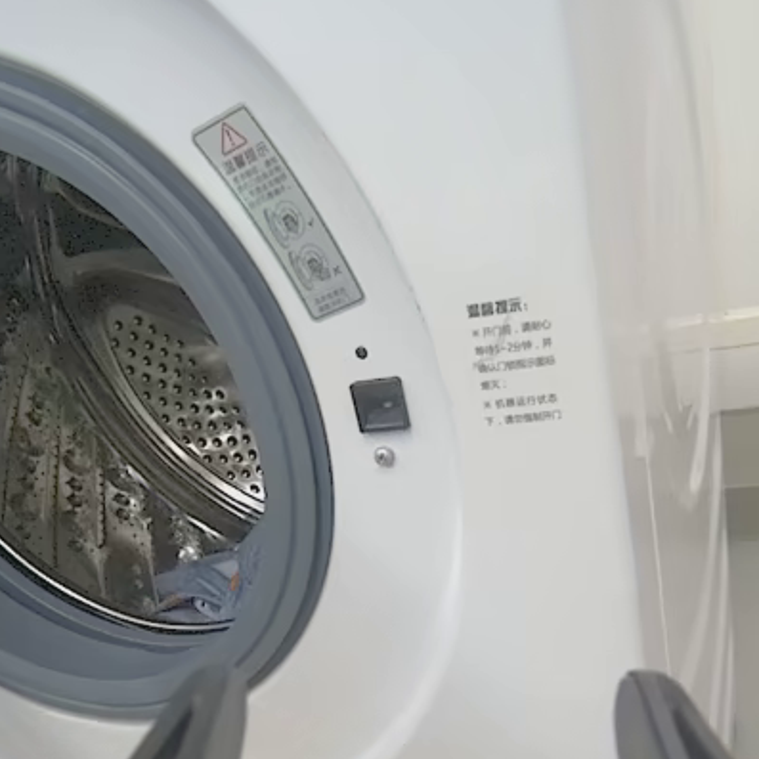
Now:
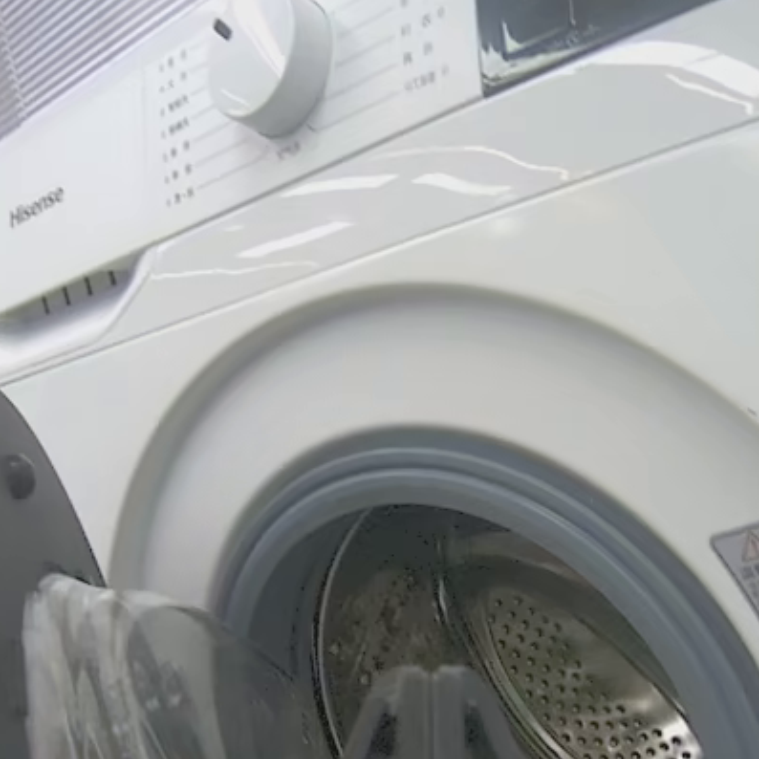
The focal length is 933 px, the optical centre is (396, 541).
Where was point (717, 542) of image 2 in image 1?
[198, 137]
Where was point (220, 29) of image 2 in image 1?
out of view
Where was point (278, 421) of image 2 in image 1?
out of view
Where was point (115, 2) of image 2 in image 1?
out of view
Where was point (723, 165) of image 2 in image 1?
out of view
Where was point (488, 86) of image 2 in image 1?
out of view
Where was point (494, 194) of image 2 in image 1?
out of view
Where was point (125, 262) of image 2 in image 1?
out of view
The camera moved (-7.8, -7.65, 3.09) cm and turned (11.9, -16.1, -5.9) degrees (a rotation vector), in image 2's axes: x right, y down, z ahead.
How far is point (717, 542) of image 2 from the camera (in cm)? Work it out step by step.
Same point in image 1: (198, 137)
Lens distortion: small
Corrected for the turn = (198, 137) rotated by (-11.9, 16.1, 5.9) degrees = (497, 352)
Shift in x = 497 - 717 = -220 px
Pixels from centre = 497 - 396 = 101 px
Depth = (focal length * move right - pixels from centre * move ahead) / shift = (933 * (-7.8) - 101 * 3.09) / (-220) = (-7277.4 - 312.09) / (-220) = -7589.49 / (-220) = 34.5 cm
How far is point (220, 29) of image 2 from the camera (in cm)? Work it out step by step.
Same point in image 1: out of view, so can't triangulate
Depth: about 38.8 cm
